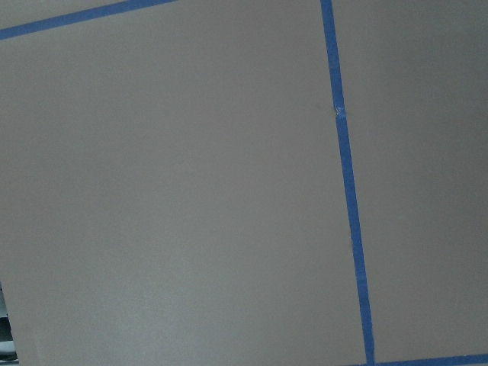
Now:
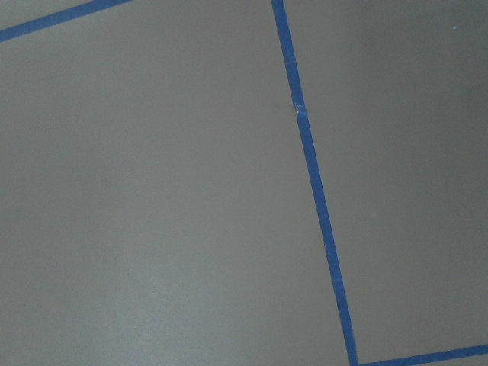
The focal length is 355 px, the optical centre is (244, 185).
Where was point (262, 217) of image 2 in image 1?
[294, 211]
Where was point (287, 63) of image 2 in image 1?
[331, 67]
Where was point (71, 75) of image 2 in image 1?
[124, 62]
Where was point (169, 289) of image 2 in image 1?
[197, 274]
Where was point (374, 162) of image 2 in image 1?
[406, 167]
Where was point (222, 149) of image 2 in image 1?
[261, 143]
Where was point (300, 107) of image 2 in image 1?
[339, 109]
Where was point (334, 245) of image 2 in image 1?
[361, 244]
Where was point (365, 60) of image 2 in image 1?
[405, 70]
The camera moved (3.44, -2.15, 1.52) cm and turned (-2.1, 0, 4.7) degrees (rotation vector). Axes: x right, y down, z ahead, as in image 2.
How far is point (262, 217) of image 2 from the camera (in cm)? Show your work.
Same point in image 1: (294, 211)
Lens distortion: small
Without the rotation = (294, 211) rotated by (2.1, 0, -4.7) degrees = (295, 194)
Parallax in x = 295 − 262 = 33 px
Pixels from centre = 295 − 244 = 51 px
Depth = (focal length × move right − pixels from centre × move ahead) ÷ parallax = (355 × 3.44 − 51 × 1.52) ÷ 33 = (1221.2 − 77.52) ÷ 33 = 1143.68 ÷ 33 = 34.7 cm
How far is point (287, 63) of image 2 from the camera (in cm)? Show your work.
Same point in image 1: (331, 67)
Lens distortion: small
Without the rotation = (331, 67) rotated by (2.1, 0, -4.7) degrees = (322, 46)
Parallax in x = 322 − 287 = 35 px
Pixels from centre = 322 − 244 = 78 px
Depth = (focal length × move right − pixels from centre × move ahead) ÷ parallax = (355 × 3.44 − 78 × 1.52) ÷ 35 = (1221.2 − 118.56) ÷ 35 = 1102.64 ÷ 35 = 31.5 cm
